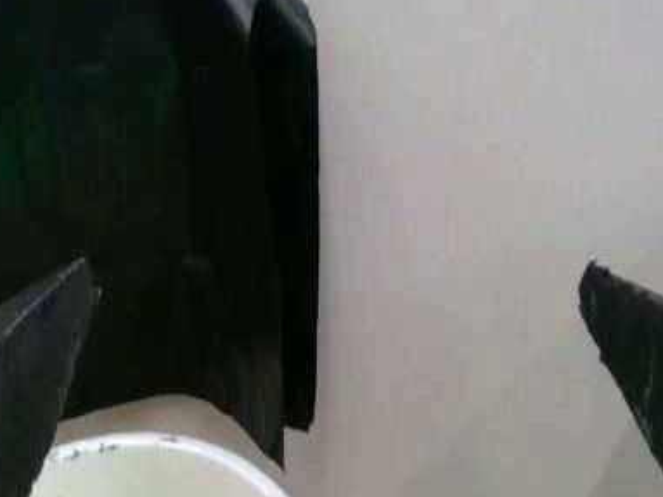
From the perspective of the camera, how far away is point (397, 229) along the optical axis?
513mm

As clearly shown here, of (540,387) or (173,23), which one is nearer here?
(173,23)

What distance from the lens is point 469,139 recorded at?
1.636 feet

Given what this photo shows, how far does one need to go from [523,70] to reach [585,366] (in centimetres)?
22.4

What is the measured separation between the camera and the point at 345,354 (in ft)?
1.78

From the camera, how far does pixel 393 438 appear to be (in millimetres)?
568

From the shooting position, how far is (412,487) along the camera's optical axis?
0.58 meters

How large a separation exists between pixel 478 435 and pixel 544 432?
64mm

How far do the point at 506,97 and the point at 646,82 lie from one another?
11.5cm

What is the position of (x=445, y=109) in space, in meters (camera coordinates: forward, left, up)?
(0.491, -0.094, 0.088)

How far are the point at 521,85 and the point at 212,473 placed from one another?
1.123 feet

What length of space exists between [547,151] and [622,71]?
0.07 m

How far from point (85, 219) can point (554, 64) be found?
402 millimetres

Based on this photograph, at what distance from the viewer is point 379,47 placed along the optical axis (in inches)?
18.66

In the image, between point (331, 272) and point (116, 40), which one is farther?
point (331, 272)

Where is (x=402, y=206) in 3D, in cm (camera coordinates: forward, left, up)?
(50.9, -6.0, 2.8)

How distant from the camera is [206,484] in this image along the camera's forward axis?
38.6 centimetres

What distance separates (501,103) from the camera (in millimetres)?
493

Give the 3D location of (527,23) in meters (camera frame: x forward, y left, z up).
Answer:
(0.479, -0.156, 0.137)

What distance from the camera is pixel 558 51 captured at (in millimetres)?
486

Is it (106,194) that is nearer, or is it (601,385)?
(106,194)
